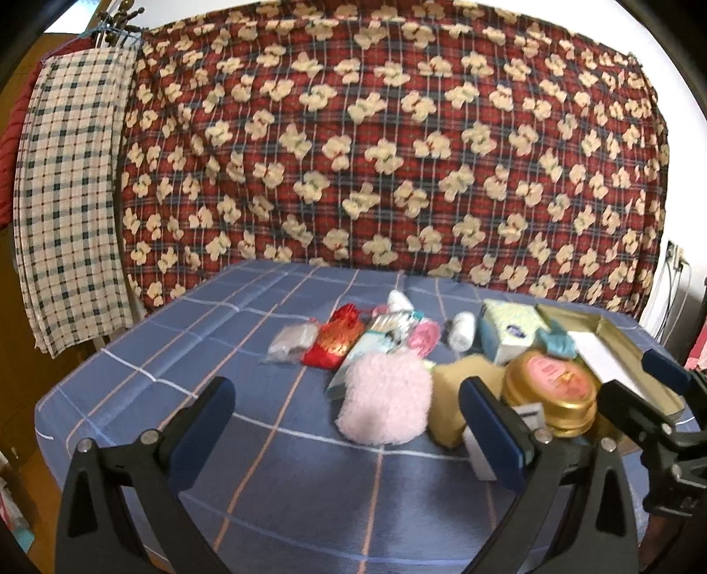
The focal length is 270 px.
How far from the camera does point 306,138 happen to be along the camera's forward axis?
0.488 metres

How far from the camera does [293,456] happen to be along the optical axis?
0.180 m

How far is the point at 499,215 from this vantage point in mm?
499

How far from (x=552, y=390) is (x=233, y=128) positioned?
0.730m

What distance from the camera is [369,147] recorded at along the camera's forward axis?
480 mm

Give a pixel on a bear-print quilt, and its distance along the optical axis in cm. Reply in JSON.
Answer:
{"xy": [397, 145], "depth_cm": 47.1}

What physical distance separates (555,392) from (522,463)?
0.602 feet

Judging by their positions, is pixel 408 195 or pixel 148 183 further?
pixel 148 183

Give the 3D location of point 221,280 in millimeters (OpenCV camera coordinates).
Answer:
(-248, -43, 498)

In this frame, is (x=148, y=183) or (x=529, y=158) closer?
(x=529, y=158)

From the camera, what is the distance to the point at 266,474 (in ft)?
0.531

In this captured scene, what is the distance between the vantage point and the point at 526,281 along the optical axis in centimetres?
56.0

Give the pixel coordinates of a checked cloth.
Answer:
[66, 199]

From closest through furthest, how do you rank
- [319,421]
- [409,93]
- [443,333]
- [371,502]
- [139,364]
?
[371,502] → [319,421] → [139,364] → [443,333] → [409,93]

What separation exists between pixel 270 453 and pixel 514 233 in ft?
2.006

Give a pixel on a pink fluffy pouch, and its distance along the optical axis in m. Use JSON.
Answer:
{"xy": [385, 404], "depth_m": 0.188}

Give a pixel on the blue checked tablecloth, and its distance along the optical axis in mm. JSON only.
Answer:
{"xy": [176, 362], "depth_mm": 258}

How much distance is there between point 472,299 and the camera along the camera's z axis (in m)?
0.501

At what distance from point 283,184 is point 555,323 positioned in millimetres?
557

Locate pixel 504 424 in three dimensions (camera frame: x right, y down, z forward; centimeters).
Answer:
(5.3, 4.0, 7.2)

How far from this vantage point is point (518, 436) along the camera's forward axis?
6.5cm

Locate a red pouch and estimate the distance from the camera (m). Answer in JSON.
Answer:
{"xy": [333, 342], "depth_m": 0.284}
